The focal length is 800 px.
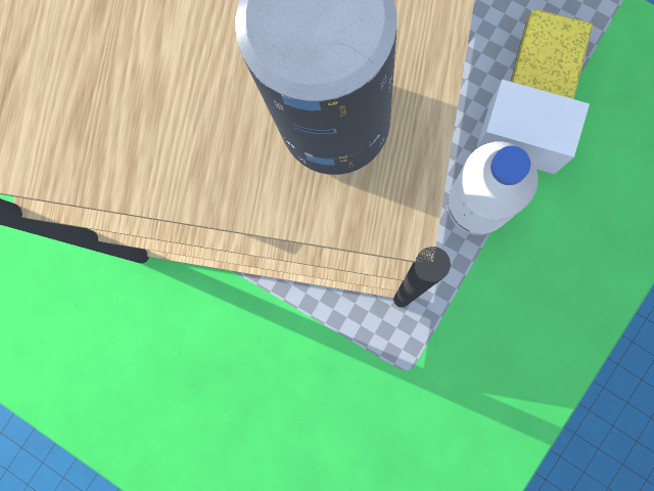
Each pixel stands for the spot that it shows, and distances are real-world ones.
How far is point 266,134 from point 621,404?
1521 millimetres

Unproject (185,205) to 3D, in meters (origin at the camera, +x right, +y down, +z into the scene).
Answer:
(-0.069, -0.020, 0.391)

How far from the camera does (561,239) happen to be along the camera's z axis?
838 mm

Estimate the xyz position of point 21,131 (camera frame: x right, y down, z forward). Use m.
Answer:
(-0.153, -0.057, 0.399)

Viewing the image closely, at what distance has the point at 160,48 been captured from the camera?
15.73 inches

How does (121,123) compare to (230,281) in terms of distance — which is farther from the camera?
(230,281)

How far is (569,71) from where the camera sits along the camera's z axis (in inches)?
32.24

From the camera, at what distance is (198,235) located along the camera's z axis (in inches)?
21.40

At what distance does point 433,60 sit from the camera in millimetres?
390

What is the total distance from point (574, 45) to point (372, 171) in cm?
52.1

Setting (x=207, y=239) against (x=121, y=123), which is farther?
(x=207, y=239)

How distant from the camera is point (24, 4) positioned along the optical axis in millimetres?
406

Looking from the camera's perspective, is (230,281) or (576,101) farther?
(230,281)

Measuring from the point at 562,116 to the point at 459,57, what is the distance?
1.344 feet

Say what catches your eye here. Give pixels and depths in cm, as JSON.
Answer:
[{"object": "can", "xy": [323, 75], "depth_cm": 25.5}, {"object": "bottle", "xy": [492, 187], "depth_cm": 67.1}, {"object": "block", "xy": [534, 124], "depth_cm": 76.6}, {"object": "sponge", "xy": [552, 53], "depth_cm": 82.2}]

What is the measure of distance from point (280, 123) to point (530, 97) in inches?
20.13

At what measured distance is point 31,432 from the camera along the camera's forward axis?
1.78 meters

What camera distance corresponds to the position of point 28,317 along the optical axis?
34.01 inches
